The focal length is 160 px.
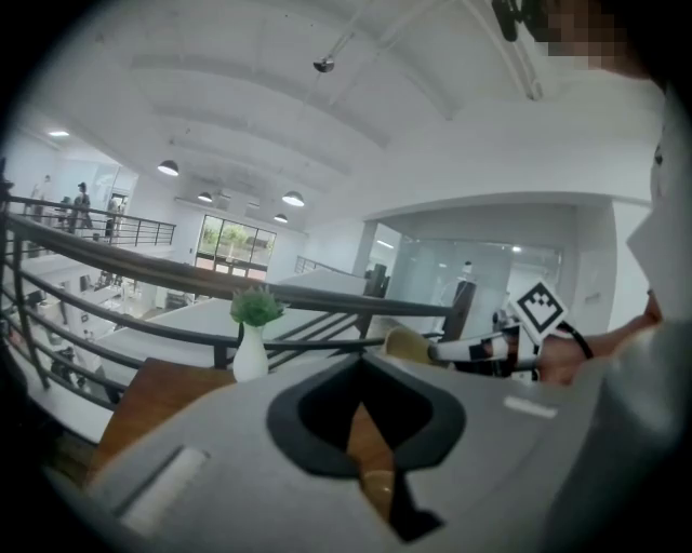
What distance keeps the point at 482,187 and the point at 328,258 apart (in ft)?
13.582

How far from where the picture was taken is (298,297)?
0.564 metres

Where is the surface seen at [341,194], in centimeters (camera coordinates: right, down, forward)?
(-39.3, -220.6, 432.3)

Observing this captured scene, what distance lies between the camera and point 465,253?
10.720ft

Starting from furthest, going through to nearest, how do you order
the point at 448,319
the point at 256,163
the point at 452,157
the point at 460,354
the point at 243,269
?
the point at 243,269 → the point at 256,163 → the point at 452,157 → the point at 448,319 → the point at 460,354

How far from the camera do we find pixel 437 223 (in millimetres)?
3852

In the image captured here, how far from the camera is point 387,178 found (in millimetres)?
2678

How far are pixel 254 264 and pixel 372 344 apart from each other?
280.98 inches

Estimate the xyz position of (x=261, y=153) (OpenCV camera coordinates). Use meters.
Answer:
(-2.615, -3.329, 3.575)

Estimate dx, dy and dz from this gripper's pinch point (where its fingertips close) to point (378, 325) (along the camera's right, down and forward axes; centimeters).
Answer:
(57.6, 123.5, 375.9)

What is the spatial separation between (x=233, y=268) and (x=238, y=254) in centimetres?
65.1

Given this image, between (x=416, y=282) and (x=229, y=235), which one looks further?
(x=229, y=235)

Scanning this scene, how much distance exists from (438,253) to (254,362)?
14.007ft

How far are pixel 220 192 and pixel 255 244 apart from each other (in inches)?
98.49

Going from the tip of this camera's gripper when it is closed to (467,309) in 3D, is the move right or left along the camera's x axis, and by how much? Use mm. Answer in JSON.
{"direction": "right", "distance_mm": 1111}

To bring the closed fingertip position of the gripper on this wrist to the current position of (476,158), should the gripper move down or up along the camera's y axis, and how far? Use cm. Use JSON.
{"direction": "up", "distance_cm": 135.1}

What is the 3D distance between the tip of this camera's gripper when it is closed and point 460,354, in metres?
0.153

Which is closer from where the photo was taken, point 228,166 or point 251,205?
point 228,166

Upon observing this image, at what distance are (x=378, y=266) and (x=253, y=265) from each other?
19.901 feet

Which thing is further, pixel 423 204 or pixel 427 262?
pixel 427 262

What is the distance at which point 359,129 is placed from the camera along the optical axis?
251.2 centimetres

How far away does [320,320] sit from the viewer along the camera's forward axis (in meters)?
2.264

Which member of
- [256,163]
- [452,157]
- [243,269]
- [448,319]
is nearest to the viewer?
[448,319]

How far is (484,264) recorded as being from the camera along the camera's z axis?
9.381ft

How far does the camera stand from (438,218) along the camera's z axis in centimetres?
373.8

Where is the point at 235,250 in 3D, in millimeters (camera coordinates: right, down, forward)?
(-5036, -976, 5931)

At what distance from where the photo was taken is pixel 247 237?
6.043 m
